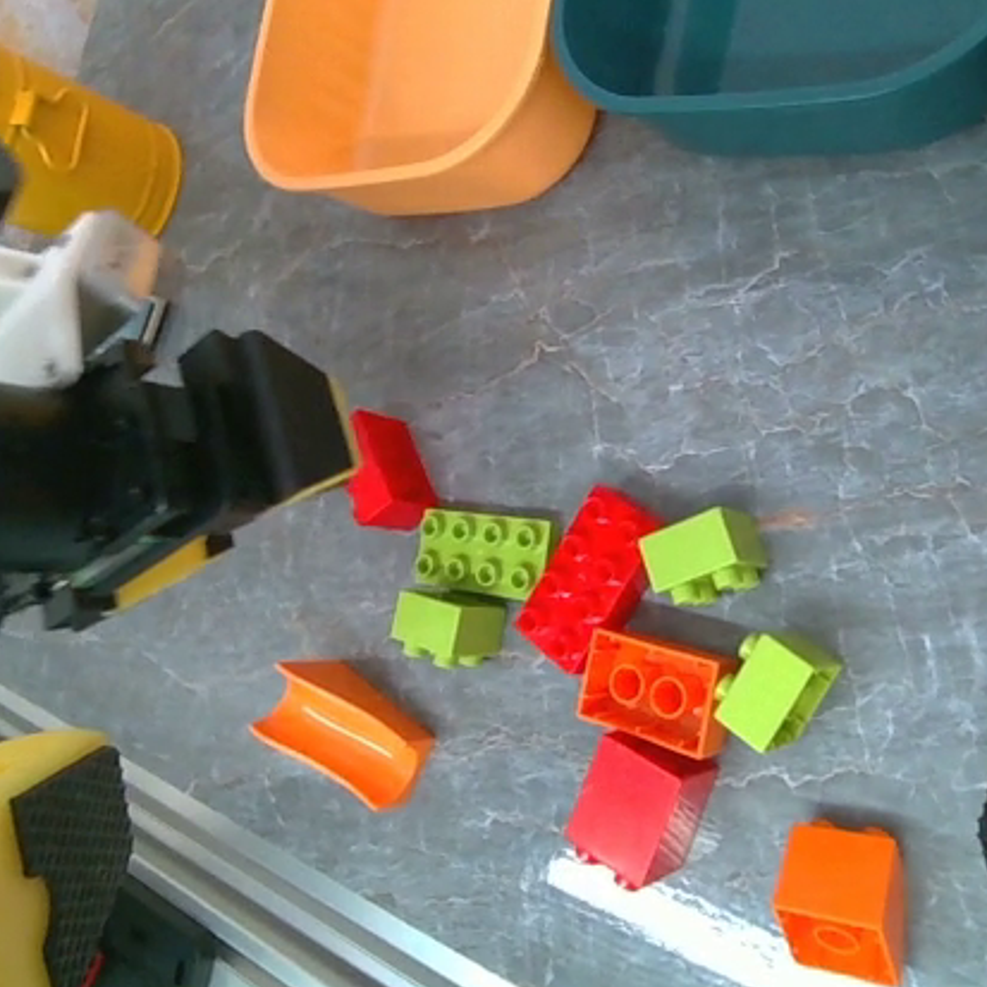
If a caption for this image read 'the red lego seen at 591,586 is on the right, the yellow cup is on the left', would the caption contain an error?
no
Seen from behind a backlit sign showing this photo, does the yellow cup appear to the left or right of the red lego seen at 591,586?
right
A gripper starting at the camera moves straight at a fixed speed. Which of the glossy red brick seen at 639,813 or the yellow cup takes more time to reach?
the yellow cup
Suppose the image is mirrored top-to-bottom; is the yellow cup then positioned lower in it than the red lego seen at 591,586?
yes
